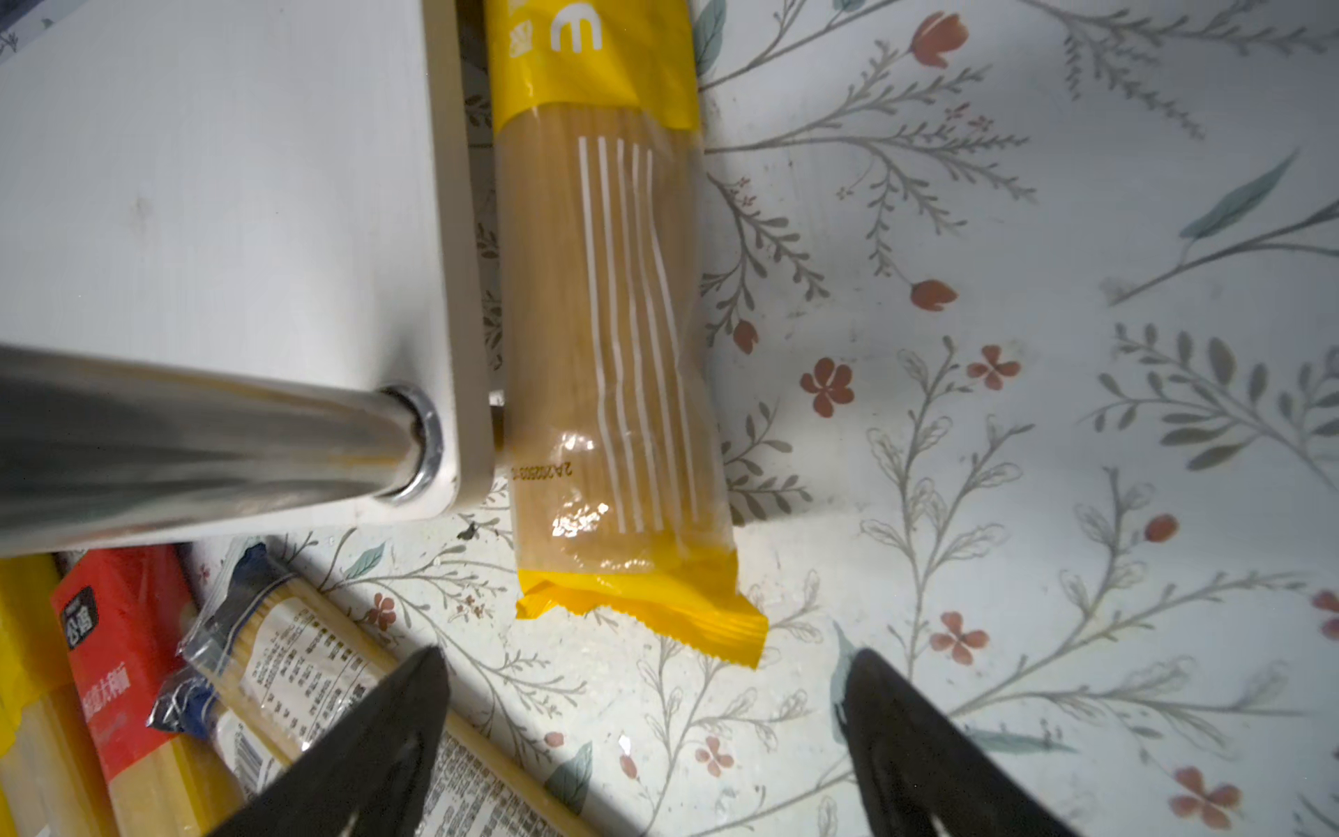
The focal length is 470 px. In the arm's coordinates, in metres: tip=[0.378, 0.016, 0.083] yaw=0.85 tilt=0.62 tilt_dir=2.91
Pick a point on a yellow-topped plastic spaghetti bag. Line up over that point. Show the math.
Yellow-topped plastic spaghetti bag: pixel (621, 510)
Going straight down, the gripper lands at: (685, 610)
Offset right in the image: about -0.016 m
Offset up in the image: about 0.027 m
Image right, in the arm's axes = (cos(yaw), sin(yaw)) = (cos(0.85), sin(0.85)) = (0.660, 0.751)
Image up, in the arm's axes = (-sin(yaw), cos(yaw)) = (-0.751, 0.660)
Move = offset right * image right + offset up * image up = -0.016 * (0.660, 0.751) + 0.027 * (-0.751, 0.660) = (-0.031, 0.006) m
Goal = tip + move = (0.378, 0.016) + (-0.031, 0.006) = (0.347, 0.022) m
Length of the move = sqrt((-0.031)^2 + 0.006^2) = 0.032 m
Lined up to begin with (within 0.02 m)? 0.032 >= 0.02, so no
